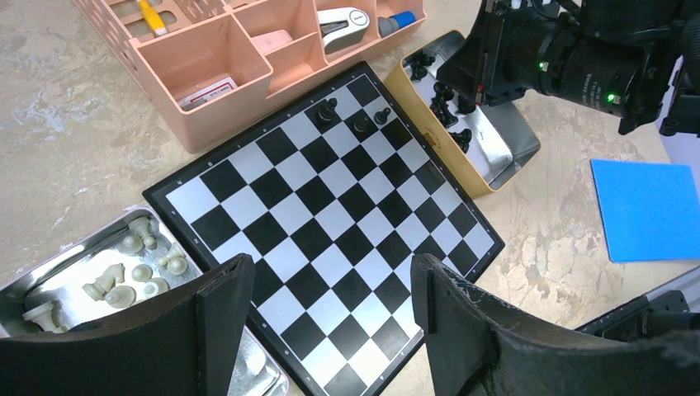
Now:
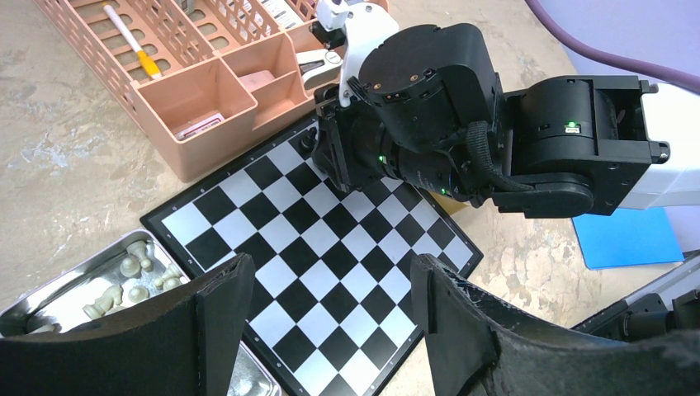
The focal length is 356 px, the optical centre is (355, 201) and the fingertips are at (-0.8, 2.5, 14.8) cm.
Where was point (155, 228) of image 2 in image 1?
[159, 203]
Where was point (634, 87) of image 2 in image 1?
out of view
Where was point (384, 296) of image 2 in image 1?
[398, 284]
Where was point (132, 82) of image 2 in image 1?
[131, 40]
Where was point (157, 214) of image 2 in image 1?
[161, 188]
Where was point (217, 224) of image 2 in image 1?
[225, 202]
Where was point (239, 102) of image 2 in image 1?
[252, 66]
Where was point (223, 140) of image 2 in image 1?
[233, 110]
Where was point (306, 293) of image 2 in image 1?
[318, 278]
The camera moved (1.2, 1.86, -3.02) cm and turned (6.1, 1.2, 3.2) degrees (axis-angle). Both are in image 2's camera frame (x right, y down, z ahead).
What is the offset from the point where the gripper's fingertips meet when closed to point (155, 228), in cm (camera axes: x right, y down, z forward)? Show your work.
In image 1: (159, 203)
Lens distortion: small
Corrected for the turn = (159, 203) rotated by (-6.1, -1.2, -3.2) degrees = (149, 253)
Shift in y = 253 − 228 = 25 px
Pixels from centre = 253 − 201 = 52 px
Depth = (focal length × move down − pixels from centre × move ahead) / shift = (356 × 1.86 − 52 × (-3.02)) / 25 = (662.16 − (-157.04)) / 25 = 819.2 / 25 = 32.8 cm
Right of the camera ≈ -18.6 cm
Down from the camera ≈ 2.5 cm
Offset = (right, down, depth) − fingertips = (-18.6, 2.5, 32.8) − (-0.8, 2.5, 14.8) = (-17.8, 0.0, 18.0) cm
Between the fingers? no
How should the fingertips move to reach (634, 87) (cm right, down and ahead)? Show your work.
In image 1: out of view, so can't triangulate
Depth by eye ≈ 20.2 cm
Right of the camera ≈ 16.1 cm
Down from the camera ≈ -6.5 cm
Offset = (right, down, depth) − fingertips = (16.1, -6.5, 20.2) − (-0.8, 2.5, 14.8) = (16.9, -9.0, 5.4) cm
Between the fingers? no
